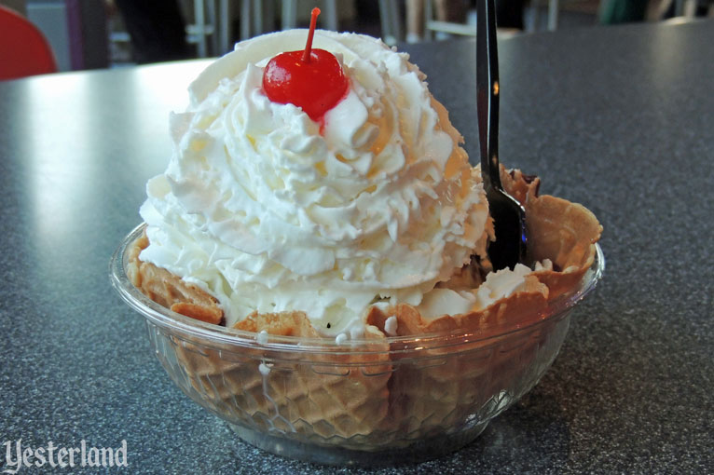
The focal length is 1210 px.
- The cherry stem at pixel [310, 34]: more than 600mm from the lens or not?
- No
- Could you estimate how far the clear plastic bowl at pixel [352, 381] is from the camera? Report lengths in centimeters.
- 32cm or so.
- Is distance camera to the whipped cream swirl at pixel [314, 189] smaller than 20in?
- Yes
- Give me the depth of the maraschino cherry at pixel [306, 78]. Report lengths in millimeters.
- That's 337mm.
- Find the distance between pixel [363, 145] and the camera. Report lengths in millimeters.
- Somewhere near 343mm.
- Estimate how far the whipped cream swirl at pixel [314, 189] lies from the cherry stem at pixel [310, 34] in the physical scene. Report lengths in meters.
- They're about 0.04m apart.
